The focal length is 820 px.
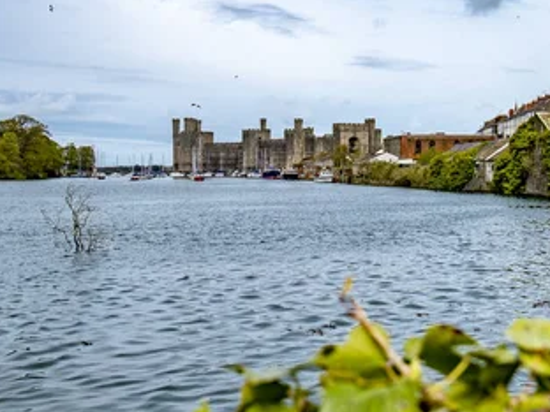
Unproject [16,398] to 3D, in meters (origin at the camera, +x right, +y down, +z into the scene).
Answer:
(-2.83, 2.10, 9.18)

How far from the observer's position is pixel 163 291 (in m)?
17.1

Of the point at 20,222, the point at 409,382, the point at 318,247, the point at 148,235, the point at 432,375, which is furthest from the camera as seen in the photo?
the point at 20,222

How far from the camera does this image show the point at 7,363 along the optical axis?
10.8m

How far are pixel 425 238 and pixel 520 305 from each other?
47.1 ft

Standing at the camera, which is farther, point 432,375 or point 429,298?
point 429,298

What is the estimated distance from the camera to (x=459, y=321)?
42.0ft

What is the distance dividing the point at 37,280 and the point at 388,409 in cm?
1782

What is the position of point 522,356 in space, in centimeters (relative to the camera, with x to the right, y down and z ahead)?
(64, 39, 212)

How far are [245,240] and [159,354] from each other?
58.7 ft

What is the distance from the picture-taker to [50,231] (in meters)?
33.3

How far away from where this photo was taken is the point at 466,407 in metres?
2.06

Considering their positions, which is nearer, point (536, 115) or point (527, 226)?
point (527, 226)

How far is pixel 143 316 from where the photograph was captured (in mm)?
14199

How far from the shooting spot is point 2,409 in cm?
880

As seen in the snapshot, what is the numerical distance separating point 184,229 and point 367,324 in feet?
106

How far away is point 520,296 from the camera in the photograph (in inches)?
601

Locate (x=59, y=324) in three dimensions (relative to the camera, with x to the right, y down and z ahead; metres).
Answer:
(-3.49, 1.92, 13.48)

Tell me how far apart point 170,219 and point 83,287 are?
954 inches

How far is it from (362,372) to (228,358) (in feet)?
28.4

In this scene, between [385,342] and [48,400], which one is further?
[48,400]

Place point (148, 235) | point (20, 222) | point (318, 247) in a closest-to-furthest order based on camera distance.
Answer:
point (318, 247) < point (148, 235) < point (20, 222)

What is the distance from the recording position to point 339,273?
19.5 meters
